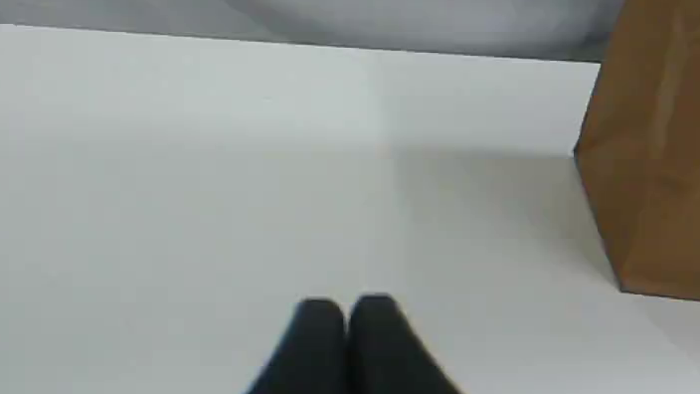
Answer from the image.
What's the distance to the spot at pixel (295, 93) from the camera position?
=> 59.5 centimeters or so.
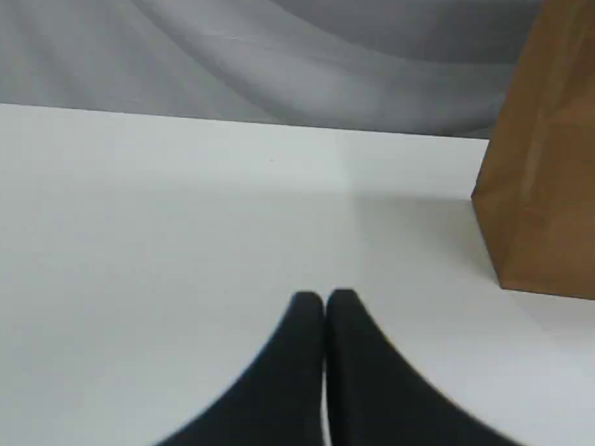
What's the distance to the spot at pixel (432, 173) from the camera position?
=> 58.9 centimeters or so.
